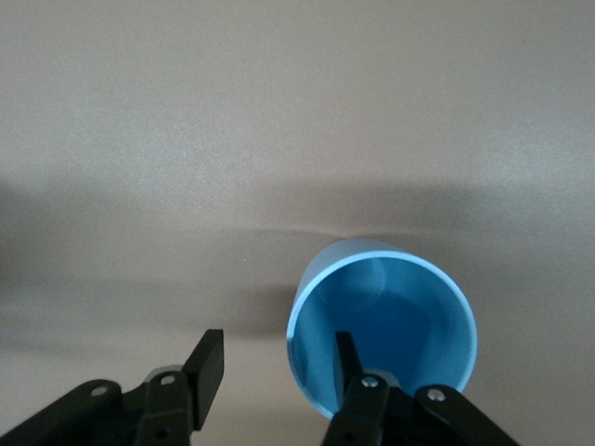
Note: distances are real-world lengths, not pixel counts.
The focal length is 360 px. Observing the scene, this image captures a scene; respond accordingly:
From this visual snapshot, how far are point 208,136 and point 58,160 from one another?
10.4cm

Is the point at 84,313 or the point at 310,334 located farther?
the point at 84,313

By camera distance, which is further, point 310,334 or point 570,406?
point 570,406

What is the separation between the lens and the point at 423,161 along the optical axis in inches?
9.48

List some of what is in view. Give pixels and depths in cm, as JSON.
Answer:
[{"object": "blue cup", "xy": [395, 308], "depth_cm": 23.0}]

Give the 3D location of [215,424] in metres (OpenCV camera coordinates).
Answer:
(-0.063, 0.147, 0.266)

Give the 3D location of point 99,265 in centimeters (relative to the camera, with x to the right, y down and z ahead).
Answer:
(-14.1, 2.7, 25.1)

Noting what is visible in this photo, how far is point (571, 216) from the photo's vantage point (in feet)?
0.81

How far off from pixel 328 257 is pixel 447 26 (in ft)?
0.57

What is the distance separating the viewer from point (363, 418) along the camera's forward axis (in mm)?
94

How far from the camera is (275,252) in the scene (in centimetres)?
24.9

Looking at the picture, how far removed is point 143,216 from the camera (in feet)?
0.81

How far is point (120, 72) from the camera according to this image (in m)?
0.23

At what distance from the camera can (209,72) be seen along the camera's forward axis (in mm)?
234

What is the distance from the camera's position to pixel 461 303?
0.15m

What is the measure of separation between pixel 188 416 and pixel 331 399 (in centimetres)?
7.4

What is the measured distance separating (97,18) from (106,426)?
24.2 cm

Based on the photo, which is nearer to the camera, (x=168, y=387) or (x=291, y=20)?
(x=168, y=387)
